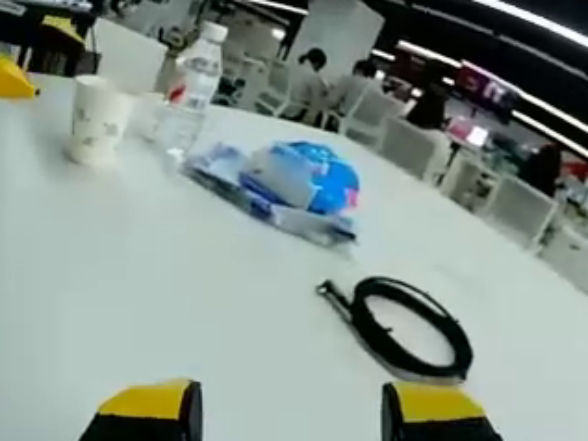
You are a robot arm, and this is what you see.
### Range to pixel [332, 288], in centimeters? Format: JSON
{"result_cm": 34.2}

### farther from camera: pixel [65, 128] than pixel [514, 12]? Format: JSON
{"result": false}

### Length of the straight line joining pixel [514, 12] and pixel [266, 202], in centimeters? Format: JSON
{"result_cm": 448.2}

### between pixel [266, 202] and pixel [479, 249] which is further from camera
Format: JSON
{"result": "pixel [479, 249]"}

### I need the actual distance from pixel [492, 343] to pixel [65, 128], not the on-screen one. (in centimeters) Format: JSON
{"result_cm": 56.0}

### In this photo, does pixel [396, 347] lie less than 10 centimetres from the point the shot was taken from? Format: JSON
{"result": false}

### How far away does pixel [492, 343] sit from the point where this was shot, in centimeters? Format: JSON
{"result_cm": 38.6}

